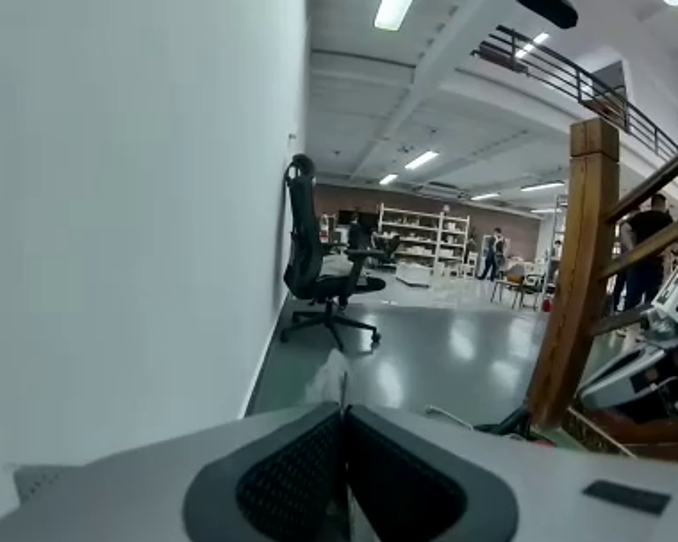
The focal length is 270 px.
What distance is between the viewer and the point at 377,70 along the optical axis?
2.445 metres

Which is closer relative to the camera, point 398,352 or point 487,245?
point 398,352

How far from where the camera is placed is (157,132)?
0.271 metres

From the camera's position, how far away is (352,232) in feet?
16.671

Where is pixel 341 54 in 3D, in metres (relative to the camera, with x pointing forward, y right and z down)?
(2.356, 0.027, -2.235)

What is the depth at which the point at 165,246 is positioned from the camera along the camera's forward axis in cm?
32.7

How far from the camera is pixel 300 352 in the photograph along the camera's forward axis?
5.047ft

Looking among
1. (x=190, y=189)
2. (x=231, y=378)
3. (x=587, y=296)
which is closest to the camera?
(x=190, y=189)

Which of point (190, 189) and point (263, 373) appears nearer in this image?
point (190, 189)

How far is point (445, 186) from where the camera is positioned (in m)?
5.100

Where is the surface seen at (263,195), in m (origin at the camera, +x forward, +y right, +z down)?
(0.991, -0.289, -0.291)

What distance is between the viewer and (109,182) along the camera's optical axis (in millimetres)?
205

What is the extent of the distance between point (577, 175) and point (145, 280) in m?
1.337

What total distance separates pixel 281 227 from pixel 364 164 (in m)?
3.698

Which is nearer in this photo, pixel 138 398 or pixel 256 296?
pixel 138 398

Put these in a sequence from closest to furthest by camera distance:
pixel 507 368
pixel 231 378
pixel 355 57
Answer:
1. pixel 231 378
2. pixel 507 368
3. pixel 355 57

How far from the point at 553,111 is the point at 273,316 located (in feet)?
12.868

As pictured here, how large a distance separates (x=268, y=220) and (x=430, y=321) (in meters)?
1.879

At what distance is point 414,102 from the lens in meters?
2.835

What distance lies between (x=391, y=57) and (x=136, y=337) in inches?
124.83

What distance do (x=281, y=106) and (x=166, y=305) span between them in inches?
44.22

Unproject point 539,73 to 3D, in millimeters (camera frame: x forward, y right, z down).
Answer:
(2766, 2791, -2782)

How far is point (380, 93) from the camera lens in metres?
3.062
